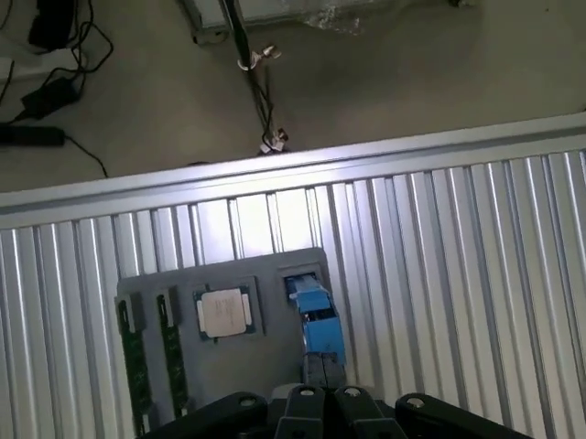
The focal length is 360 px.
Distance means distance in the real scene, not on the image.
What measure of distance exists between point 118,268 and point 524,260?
1.333 feet

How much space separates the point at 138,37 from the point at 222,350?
1270 mm

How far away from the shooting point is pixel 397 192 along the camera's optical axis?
36.1cm

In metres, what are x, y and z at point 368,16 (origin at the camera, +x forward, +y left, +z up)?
(1.128, -0.240, 0.657)

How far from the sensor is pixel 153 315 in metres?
0.346

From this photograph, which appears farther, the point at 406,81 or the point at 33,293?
the point at 406,81

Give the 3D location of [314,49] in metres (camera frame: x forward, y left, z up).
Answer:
(1.240, -0.076, 0.602)

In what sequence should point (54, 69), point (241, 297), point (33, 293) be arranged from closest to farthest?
point (241, 297), point (33, 293), point (54, 69)

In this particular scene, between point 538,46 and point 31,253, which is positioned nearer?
point 31,253

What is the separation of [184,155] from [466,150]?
3.347 feet

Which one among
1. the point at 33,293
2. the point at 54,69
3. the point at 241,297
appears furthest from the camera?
the point at 54,69

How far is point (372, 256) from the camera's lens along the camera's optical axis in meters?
0.356

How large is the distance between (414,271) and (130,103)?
3.906ft

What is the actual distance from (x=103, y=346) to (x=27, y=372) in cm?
8.0

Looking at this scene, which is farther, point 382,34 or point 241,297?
point 382,34

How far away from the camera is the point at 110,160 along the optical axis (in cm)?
121.0

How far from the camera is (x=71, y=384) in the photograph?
35.0cm

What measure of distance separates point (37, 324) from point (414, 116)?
1193 millimetres

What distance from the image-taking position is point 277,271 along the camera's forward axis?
0.349 meters

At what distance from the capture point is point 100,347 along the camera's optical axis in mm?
352

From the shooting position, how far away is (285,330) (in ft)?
1.135

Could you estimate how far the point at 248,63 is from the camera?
435mm

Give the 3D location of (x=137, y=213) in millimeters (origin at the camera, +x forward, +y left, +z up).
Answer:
(359, 154, 10)
